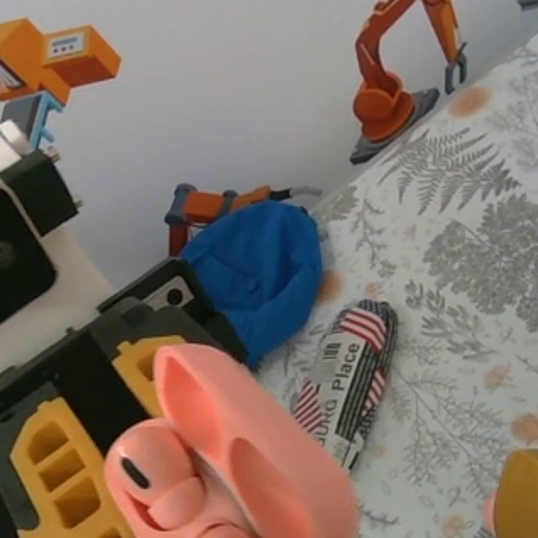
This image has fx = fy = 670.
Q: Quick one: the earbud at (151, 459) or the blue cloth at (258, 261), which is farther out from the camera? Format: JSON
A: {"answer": "blue cloth"}
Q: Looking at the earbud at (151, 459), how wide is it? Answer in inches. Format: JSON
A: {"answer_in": 0.6}
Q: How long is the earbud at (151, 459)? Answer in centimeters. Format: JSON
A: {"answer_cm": 2.1}
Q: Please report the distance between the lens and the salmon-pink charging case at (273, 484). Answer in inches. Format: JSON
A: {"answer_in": 4.6}
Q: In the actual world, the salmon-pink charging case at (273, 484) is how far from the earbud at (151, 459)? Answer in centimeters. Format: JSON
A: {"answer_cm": 3.0}
